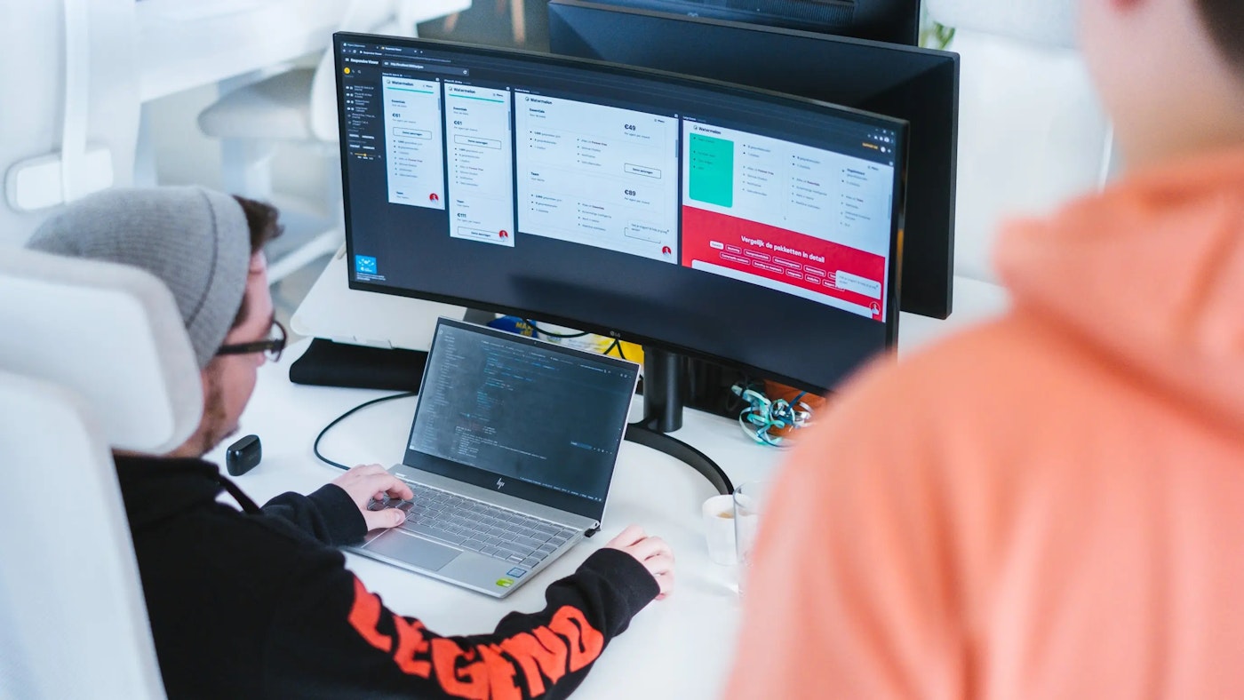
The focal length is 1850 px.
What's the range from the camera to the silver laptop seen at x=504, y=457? Around 98.6 in.
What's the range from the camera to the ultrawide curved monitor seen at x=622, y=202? Around 97.1 in.
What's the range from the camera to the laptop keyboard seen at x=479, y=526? Around 95.2 in.
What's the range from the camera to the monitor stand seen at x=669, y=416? Around 103.6 in.
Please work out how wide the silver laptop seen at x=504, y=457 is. Approximately 11.3 in.
